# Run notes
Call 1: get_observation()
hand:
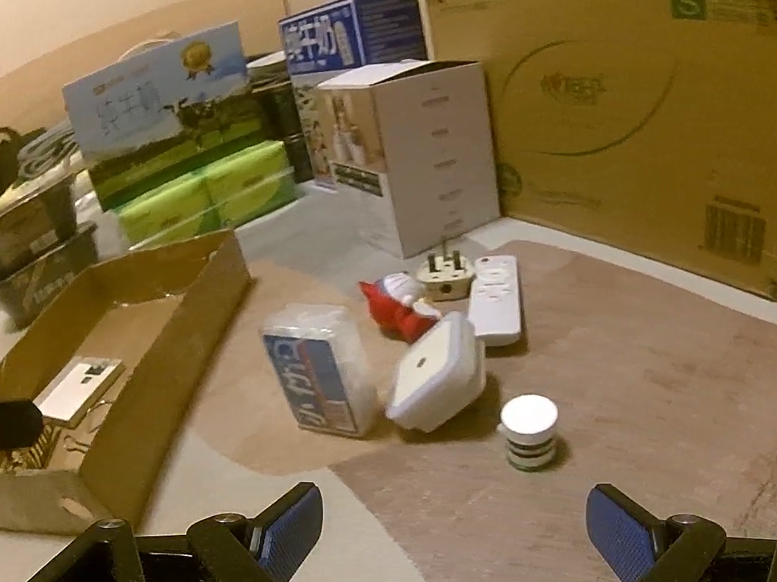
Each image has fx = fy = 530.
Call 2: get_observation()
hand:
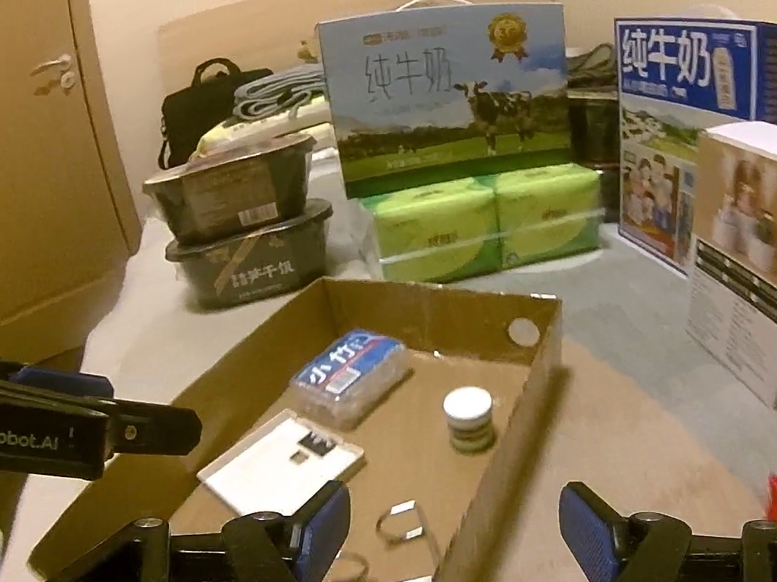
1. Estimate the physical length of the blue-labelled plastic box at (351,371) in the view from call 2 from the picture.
approx. 85mm
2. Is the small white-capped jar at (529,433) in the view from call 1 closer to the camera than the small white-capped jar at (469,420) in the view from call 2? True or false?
true
